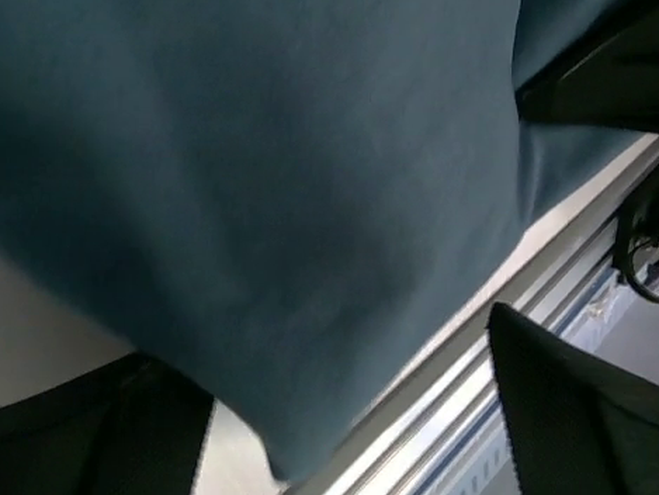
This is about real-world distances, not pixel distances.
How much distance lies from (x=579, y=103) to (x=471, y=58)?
0.165 ft

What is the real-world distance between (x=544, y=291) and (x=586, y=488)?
0.23 metres

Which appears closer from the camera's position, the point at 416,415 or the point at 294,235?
the point at 294,235

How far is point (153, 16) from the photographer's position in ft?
0.35

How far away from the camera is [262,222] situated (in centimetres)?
13.6

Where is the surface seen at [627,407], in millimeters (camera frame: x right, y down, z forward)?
(43, 23, 77)

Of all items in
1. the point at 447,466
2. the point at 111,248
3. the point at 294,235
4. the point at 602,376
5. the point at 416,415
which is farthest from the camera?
the point at 447,466

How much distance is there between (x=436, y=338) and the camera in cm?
23.8

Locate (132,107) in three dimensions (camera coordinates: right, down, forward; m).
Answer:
(-0.039, -0.028, 0.109)

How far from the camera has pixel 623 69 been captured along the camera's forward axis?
0.569ft

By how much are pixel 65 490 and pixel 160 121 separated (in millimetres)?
71

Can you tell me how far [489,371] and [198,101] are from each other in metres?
0.22

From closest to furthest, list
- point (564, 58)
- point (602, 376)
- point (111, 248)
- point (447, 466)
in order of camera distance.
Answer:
1. point (602, 376)
2. point (111, 248)
3. point (564, 58)
4. point (447, 466)

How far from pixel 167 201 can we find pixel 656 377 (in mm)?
673

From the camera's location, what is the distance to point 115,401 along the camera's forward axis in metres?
0.09

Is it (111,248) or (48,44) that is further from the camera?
(111,248)

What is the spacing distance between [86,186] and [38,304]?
0.03 meters

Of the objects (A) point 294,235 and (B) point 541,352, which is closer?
(B) point 541,352

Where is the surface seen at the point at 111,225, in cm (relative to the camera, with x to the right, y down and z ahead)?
(-4.5, -0.5, 11.4)

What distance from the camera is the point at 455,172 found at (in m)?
0.17

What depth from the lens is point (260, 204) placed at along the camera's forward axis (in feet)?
0.44

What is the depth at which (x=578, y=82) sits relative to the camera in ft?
0.59

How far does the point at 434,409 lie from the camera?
256mm
